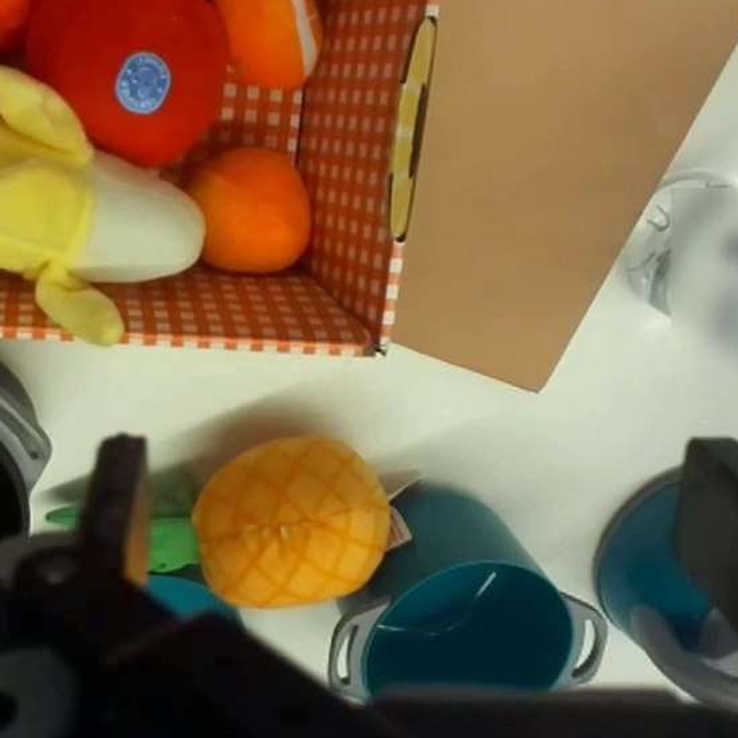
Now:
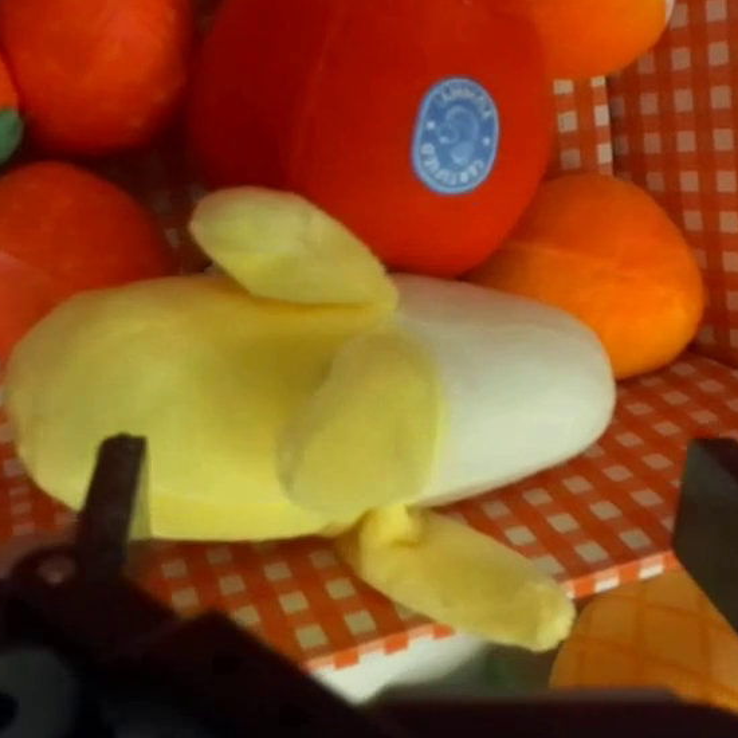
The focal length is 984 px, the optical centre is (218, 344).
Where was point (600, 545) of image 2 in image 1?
[170, 325]
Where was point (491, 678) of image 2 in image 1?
[176, 485]
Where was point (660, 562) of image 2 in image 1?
[195, 341]
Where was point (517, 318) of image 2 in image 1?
[154, 189]
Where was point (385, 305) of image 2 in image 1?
[82, 156]
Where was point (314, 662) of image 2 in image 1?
out of view
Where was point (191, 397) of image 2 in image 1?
out of view
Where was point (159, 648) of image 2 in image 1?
on the gripper
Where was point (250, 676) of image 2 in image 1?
on the gripper
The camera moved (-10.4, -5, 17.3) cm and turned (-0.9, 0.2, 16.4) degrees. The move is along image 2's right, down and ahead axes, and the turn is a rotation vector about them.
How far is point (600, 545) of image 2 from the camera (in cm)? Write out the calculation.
Match in image 1: (170, 325)
Lens distortion: small
Without the rotation = (170, 325) rotated by (0.9, -0.2, -16.4) degrees = (161, 325)
Parallax in x = 161 − 600 = -439 px
Pixels from centre = 161 − 218 = -57 px
Depth = (focal length × move right − pixels from centre × move ahead) ÷ parallax = (984 × (-10.4) − (-57) × 17.3) ÷ (-439) = (-10233.6 − (-986.1)) ÷ (-439) = -9247.5 ÷ (-439) = 21.1 cm
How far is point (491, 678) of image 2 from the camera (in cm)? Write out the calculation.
Match in image 1: (176, 485)
Lens distortion: small
Without the rotation = (176, 485) rotated by (0.9, -0.2, -16.4) degrees = (212, 476)
Parallax in x = 212 − 491 = -279 px
Pixels from centre = 212 − 218 = -6 px
Depth = (focal length × move right − pixels from centre × move ahead) ÷ parallax = (984 × (-10.4) − (-6) × 17.3) ÷ (-279) = (-10233.6 − (-103.8)) ÷ (-279) = -10129.8 ÷ (-279) = 36.3 cm
